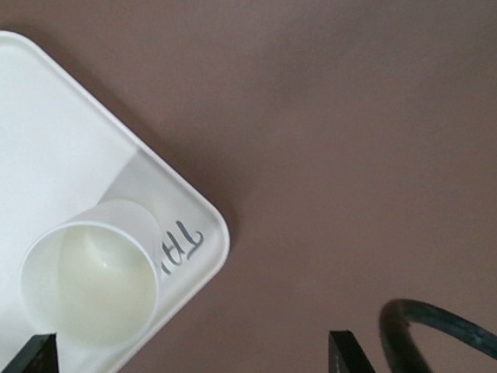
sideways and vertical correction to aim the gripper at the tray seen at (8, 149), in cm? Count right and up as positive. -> [-14, 6]
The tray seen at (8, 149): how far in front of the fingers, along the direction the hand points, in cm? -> 16
